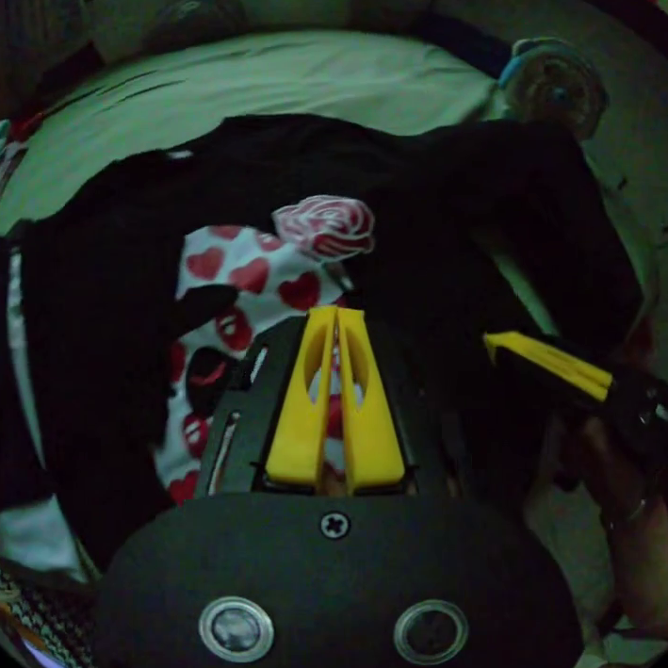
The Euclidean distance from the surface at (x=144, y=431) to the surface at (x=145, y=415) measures 2.0 cm.
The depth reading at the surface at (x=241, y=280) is 31.2 cm.
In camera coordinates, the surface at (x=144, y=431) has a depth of 25.4 cm.
